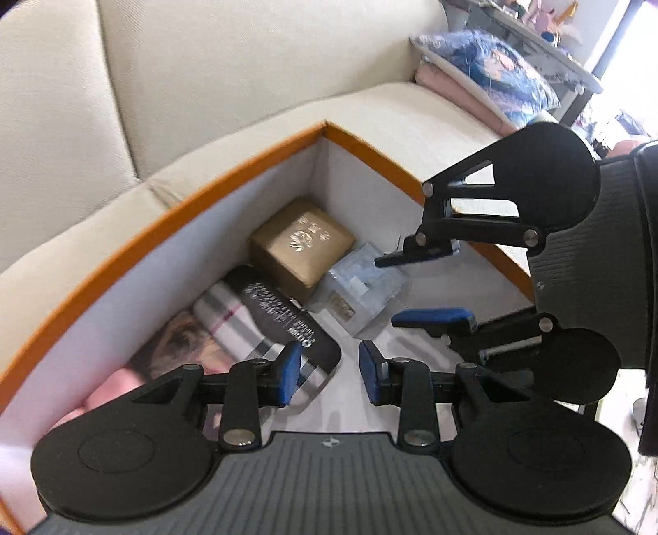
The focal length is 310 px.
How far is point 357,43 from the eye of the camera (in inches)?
18.08

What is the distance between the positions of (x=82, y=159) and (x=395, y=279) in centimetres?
36.7

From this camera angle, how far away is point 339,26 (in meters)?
0.411

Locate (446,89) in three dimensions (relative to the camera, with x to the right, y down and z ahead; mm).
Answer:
(272, -448, 594)

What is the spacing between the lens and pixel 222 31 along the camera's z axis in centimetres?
28.9

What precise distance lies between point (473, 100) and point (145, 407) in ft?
2.476

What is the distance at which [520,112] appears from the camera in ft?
1.637

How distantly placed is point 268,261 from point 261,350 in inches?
2.45

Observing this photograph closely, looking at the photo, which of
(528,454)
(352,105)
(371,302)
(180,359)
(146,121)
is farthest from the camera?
(352,105)

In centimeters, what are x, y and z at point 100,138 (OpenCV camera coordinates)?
(-27.1, -16.3, 25.5)

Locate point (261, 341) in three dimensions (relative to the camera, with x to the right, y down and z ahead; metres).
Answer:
(-0.047, 0.042, 0.197)

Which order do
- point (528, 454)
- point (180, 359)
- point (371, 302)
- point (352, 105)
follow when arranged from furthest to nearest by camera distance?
point (352, 105) → point (371, 302) → point (180, 359) → point (528, 454)

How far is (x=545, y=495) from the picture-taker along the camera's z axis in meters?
0.036

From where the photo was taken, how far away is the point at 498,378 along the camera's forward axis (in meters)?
0.082

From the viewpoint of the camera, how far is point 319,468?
0.052m

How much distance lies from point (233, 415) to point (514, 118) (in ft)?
2.296

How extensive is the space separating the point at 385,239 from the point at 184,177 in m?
0.244

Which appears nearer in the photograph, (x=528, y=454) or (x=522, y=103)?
(x=528, y=454)

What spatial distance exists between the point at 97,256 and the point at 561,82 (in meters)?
1.266

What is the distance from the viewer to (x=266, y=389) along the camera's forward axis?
0.306 feet

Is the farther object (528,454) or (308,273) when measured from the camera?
(308,273)

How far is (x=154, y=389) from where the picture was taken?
76 millimetres

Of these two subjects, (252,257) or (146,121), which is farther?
(146,121)
